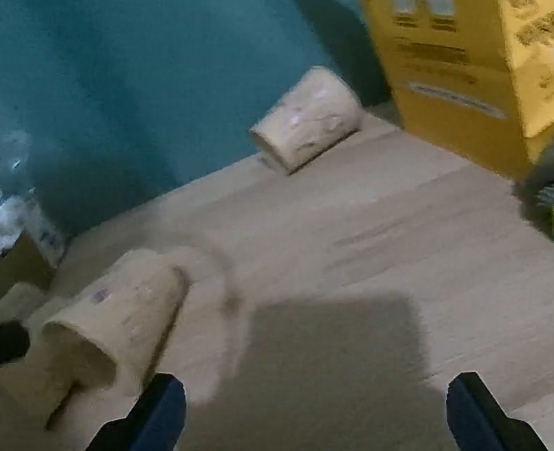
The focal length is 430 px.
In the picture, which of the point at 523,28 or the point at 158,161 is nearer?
the point at 523,28

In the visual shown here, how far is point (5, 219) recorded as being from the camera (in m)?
0.43

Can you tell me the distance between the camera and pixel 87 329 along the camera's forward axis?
0.21 metres

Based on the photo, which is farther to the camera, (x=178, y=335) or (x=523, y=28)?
(x=178, y=335)

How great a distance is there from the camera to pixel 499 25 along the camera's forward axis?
18.0 centimetres

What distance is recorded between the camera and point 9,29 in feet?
1.22

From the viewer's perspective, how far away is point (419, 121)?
322mm

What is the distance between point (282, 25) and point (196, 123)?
0.14 m

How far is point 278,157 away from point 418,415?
0.27 metres

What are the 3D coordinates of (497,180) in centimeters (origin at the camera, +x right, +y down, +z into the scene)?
(14.7, -3.3, 25.8)

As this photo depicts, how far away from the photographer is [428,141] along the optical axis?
1.088 ft

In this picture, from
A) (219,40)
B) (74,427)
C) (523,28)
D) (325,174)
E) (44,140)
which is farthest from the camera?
(44,140)

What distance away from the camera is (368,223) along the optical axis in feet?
0.93

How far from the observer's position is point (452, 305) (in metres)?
0.20

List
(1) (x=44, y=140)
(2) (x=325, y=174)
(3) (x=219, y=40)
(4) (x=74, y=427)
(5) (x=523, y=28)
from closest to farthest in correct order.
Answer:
(5) (x=523, y=28), (4) (x=74, y=427), (2) (x=325, y=174), (3) (x=219, y=40), (1) (x=44, y=140)

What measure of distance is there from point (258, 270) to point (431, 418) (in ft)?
0.54

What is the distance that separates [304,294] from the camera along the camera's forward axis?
0.26m

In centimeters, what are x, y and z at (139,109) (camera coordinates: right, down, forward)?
(-14.8, -12.5, 43.0)

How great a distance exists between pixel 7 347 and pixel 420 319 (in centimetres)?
20.3

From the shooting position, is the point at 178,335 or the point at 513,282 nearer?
the point at 513,282

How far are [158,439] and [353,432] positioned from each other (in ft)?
0.37

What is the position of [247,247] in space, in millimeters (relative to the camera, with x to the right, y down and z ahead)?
(-23, 17, 323)

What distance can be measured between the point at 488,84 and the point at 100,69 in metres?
0.37
